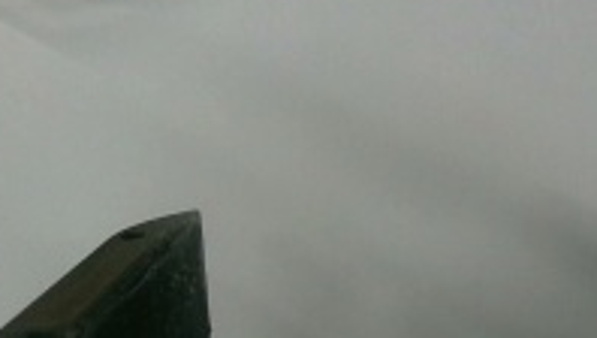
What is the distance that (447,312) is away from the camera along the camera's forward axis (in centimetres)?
14.7

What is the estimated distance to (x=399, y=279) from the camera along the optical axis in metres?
0.153

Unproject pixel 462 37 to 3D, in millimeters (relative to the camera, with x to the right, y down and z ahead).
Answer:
(47, -37, 184)

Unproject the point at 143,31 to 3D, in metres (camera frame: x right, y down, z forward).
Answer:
(-0.043, -0.039, 0.200)

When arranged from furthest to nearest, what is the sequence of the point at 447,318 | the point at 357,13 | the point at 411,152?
the point at 357,13 > the point at 411,152 > the point at 447,318

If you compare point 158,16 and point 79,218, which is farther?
point 158,16

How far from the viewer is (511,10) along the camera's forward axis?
0.186m

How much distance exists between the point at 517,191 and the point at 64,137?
4.71 inches

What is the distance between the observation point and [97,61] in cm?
19.6

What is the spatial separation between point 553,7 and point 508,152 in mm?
51

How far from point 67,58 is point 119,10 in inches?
0.81

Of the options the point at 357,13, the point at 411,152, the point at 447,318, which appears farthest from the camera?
the point at 357,13

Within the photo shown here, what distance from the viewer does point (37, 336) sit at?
6.9cm

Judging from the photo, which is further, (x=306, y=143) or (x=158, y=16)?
(x=158, y=16)

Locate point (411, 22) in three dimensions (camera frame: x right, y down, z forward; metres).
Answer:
(0.033, -0.042, 0.188)

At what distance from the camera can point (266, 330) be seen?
0.151 meters

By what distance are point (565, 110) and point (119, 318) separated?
5.26 inches

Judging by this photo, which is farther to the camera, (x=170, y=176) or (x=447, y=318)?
(x=170, y=176)

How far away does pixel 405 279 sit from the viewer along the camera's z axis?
0.500 feet

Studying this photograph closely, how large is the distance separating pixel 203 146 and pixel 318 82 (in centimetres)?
3.5

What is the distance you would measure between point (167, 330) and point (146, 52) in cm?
12.3

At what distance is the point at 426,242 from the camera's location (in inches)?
6.13

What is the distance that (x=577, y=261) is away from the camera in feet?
0.485
